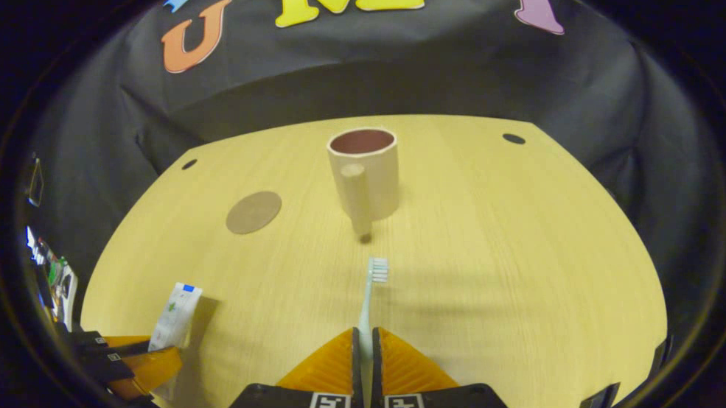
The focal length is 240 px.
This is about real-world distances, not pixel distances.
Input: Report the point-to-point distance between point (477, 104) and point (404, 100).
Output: 18.4 centimetres
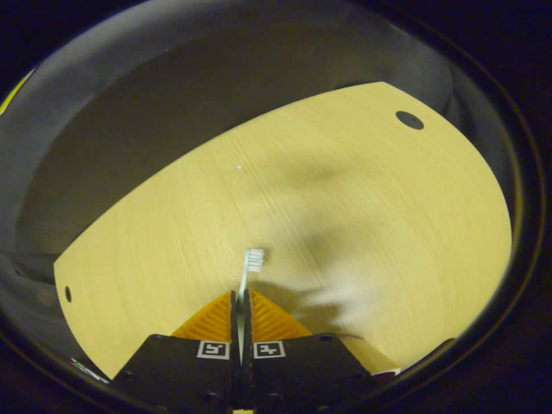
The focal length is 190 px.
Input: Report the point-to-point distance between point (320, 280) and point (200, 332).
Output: 11.3 centimetres
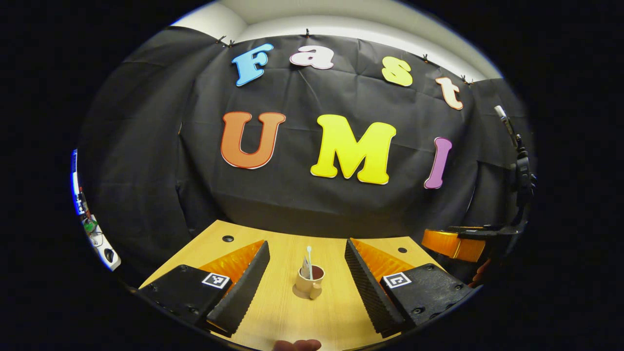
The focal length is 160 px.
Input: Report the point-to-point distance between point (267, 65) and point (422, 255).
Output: 133.0 centimetres
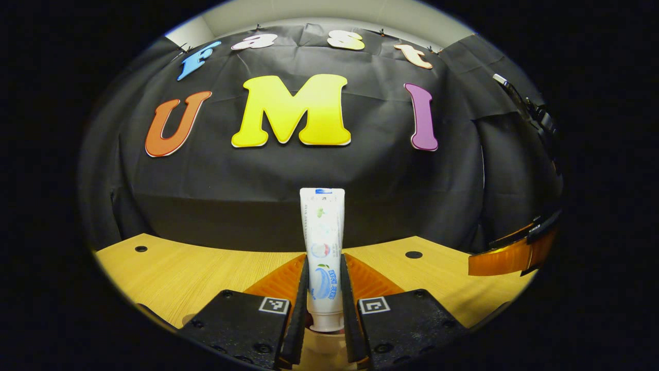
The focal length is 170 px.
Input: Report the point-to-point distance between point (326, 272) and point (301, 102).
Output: 49.5 centimetres
